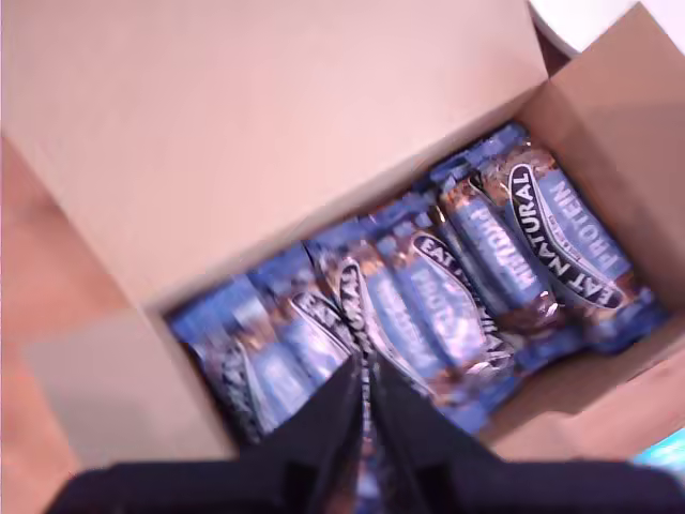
- Which is at less depth: the spot at x=537, y=333 or the spot at x=413, y=460?
- It's the spot at x=413, y=460.
- Any shiny blue-and-black snackbars in view? True or false?
- True.
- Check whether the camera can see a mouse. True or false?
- False.
